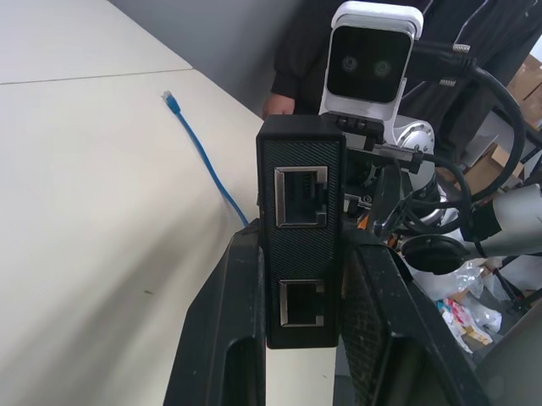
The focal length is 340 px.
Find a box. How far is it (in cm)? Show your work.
Pixel: (300, 228)
Edges: (260, 232), (340, 232)
Apparent size = 340 - 260 = 80 px
True size ≈ 2.0 cm
Distance = focal length × true size / apparent size = 340 × 2.0 / 80 = 8.5 cm
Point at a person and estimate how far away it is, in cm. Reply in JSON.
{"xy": [296, 51], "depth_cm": 79.7}
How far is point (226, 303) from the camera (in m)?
0.064
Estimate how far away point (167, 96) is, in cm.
45.7
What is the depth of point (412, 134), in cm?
28.1
